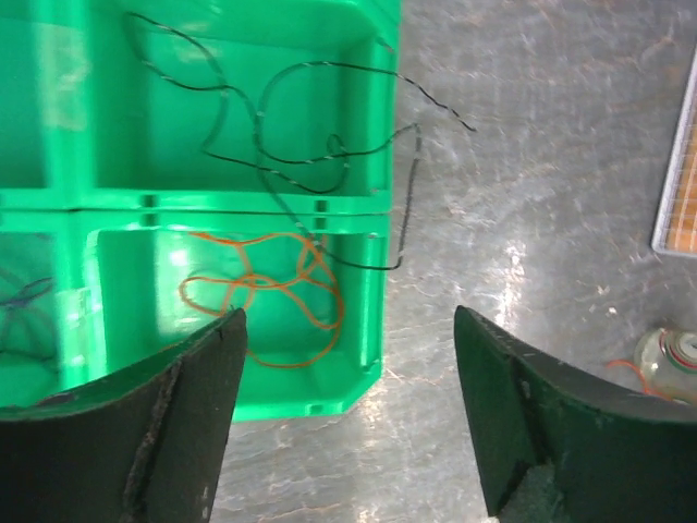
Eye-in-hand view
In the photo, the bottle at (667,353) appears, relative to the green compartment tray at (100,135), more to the right.
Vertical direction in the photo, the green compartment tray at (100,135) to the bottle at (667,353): down.
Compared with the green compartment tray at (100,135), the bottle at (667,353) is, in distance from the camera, farther.
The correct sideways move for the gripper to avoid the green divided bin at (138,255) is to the right.
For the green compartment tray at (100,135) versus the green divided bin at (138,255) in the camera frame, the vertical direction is up.
